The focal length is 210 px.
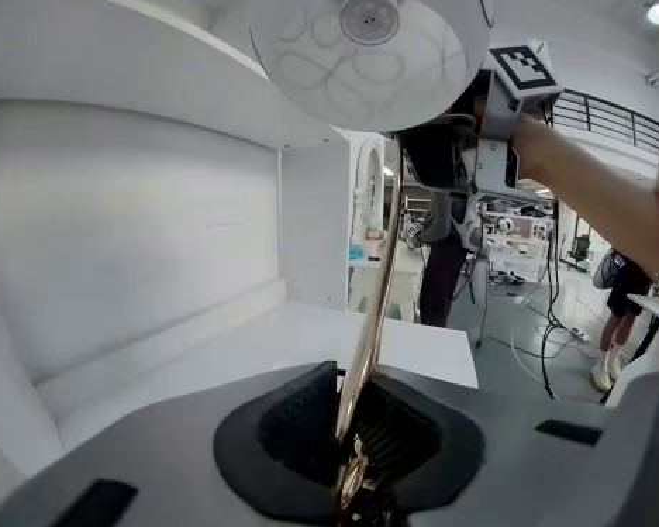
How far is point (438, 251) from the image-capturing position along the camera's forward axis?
1.250 meters

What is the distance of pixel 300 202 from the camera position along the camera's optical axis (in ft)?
2.072

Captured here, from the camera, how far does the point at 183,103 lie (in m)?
0.277

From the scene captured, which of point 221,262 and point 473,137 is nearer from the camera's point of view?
point 473,137

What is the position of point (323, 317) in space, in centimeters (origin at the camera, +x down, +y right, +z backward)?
(15.9, -1.9, -61.1)

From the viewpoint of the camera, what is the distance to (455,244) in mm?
1177

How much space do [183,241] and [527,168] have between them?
0.566m

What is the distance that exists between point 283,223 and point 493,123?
2.025 ft

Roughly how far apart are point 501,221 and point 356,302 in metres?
3.598

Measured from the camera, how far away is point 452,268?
4.063 feet

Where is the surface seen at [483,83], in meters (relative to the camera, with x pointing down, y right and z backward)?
(-0.155, 0.131, -0.121)

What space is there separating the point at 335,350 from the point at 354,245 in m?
0.911

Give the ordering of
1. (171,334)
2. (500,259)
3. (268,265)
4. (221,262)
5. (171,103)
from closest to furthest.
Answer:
1. (171,103)
2. (171,334)
3. (221,262)
4. (268,265)
5. (500,259)

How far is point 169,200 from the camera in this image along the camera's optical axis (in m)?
0.372

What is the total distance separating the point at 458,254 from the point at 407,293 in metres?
0.442

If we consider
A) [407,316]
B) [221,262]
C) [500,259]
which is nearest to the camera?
[221,262]

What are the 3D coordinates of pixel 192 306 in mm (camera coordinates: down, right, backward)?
(100, -317, -444)

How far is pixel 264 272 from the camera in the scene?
25.55 inches

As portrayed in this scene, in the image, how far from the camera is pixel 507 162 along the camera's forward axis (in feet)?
0.462

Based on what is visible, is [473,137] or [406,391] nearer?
[406,391]

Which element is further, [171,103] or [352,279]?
[352,279]

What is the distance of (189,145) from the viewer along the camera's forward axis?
1.252 feet

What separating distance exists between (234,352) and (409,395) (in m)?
0.460
